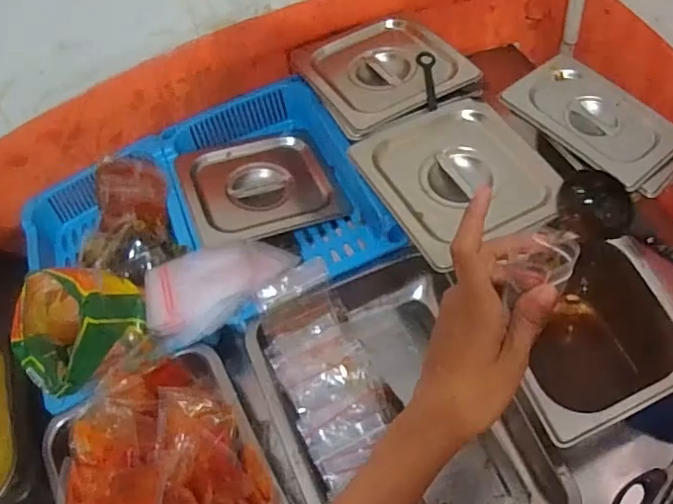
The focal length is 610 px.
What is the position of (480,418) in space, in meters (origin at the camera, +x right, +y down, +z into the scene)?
(0.082, 0.095, 0.332)

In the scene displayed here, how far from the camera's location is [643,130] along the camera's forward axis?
56.5 cm

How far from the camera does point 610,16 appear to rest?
659mm

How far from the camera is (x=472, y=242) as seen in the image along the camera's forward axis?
35.0cm

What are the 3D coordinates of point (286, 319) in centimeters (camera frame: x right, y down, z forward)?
(-4.7, 6.2, 57.3)

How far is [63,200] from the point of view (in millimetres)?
710

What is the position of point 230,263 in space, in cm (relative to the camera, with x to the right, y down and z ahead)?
(-10.4, 0.9, 59.0)

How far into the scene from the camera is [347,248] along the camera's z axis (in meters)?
0.657

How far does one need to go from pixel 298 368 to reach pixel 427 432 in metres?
0.232

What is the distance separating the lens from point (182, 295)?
1.889 ft

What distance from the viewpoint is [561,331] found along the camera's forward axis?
57.7 centimetres

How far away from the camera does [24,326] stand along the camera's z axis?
19.96 inches

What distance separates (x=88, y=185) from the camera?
71.4 centimetres
